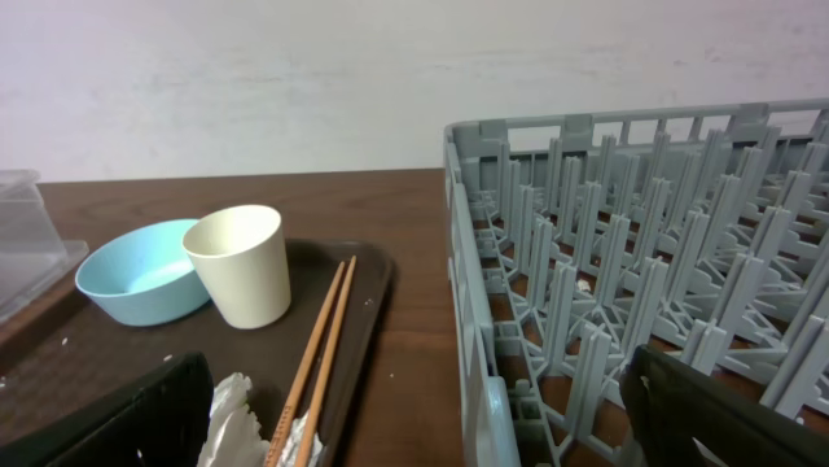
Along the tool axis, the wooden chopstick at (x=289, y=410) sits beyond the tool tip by 5 inches.
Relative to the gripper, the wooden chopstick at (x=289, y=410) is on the left.
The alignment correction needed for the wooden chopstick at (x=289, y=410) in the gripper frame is 3 inches to the left and 6 inches down.
